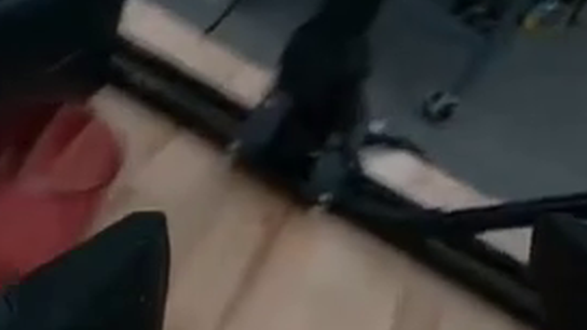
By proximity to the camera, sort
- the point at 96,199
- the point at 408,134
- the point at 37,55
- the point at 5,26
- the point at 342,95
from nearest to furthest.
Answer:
1. the point at 96,199
2. the point at 5,26
3. the point at 37,55
4. the point at 342,95
5. the point at 408,134

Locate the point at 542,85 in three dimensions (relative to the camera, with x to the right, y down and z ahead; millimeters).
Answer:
(1220, -393, 3390)

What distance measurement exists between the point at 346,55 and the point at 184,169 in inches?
7.76

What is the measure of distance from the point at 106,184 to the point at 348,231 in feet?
1.141

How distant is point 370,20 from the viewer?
63.5 cm

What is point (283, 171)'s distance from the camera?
73.1 cm

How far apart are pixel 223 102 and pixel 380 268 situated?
0.821 ft

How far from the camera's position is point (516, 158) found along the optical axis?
2748mm

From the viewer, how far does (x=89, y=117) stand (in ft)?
1.553

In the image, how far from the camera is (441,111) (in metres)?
2.694

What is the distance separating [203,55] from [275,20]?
1.943m

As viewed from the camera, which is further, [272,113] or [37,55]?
[272,113]

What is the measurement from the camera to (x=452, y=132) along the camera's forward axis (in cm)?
269.0

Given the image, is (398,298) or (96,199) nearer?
(96,199)

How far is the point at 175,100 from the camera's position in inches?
29.54

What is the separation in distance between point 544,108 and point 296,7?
125.4 centimetres

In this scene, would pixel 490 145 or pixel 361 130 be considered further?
pixel 490 145

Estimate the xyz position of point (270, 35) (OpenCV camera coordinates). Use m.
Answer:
(-0.086, -0.493, 2.636)

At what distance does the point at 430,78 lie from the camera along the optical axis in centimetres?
296.1

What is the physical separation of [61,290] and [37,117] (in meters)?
0.425

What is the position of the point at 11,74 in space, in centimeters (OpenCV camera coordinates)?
(-20.7, -6.7, 51.1)

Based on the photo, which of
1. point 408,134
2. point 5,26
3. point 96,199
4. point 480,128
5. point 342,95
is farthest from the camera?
point 480,128

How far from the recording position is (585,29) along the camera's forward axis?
14.314 ft
